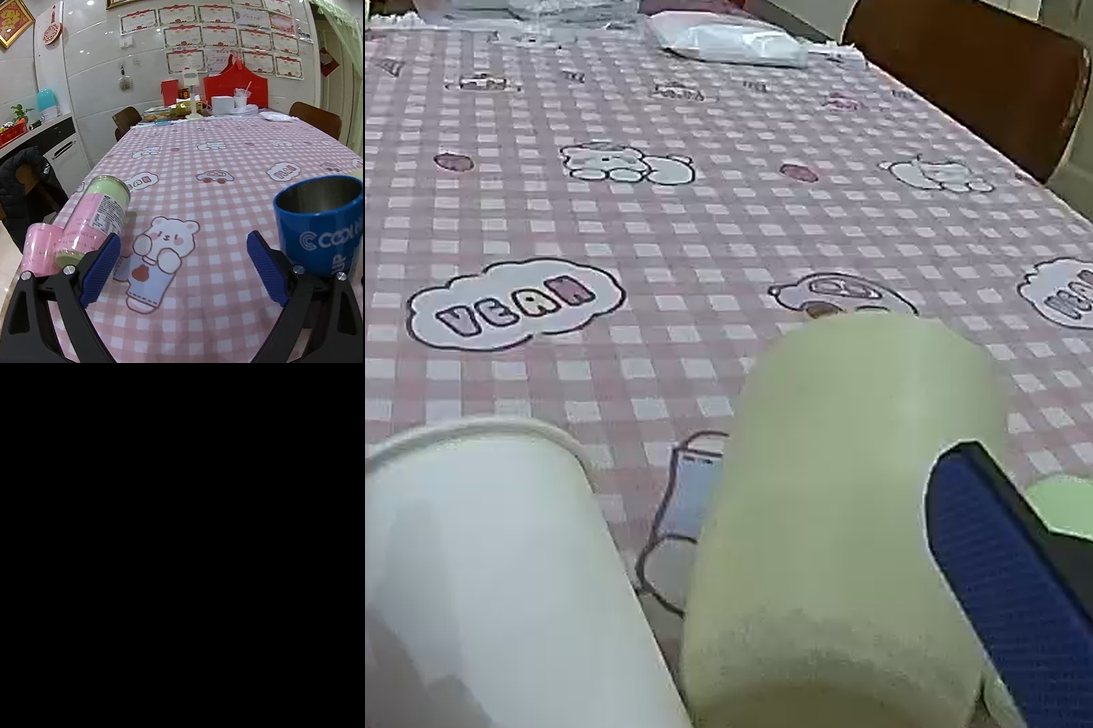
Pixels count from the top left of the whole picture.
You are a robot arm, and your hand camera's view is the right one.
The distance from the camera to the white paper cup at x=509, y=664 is 13.8 cm.
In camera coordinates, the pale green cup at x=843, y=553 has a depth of 16.3 cm.
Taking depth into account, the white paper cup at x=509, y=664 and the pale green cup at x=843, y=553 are 6.6 cm apart.
